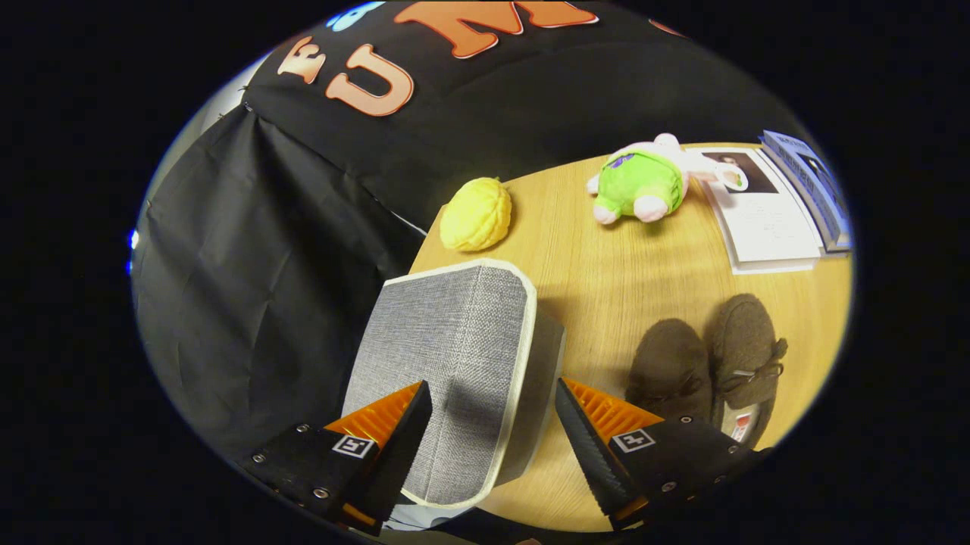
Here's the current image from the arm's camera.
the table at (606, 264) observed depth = 32.7 centimetres.
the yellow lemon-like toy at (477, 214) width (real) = 13.1 centimetres.
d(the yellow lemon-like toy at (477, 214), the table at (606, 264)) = 24.2 centimetres.
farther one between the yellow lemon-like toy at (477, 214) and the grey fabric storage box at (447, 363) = The yellow lemon-like toy.
